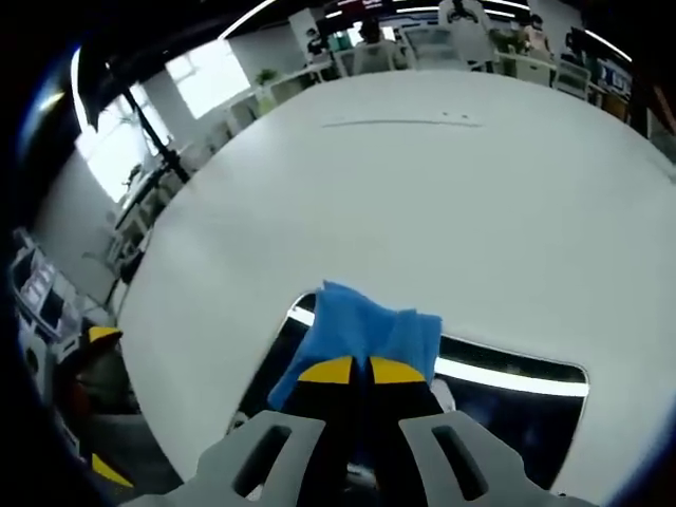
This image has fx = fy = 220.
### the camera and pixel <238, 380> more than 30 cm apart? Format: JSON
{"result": false}

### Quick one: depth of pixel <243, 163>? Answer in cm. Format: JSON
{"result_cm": 40.5}

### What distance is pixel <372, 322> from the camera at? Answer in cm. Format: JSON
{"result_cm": 12.3}

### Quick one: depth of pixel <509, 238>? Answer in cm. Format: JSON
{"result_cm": 14.9}

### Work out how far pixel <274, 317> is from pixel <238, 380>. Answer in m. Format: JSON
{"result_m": 0.064}

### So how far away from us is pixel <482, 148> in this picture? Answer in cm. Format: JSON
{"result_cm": 22.2}

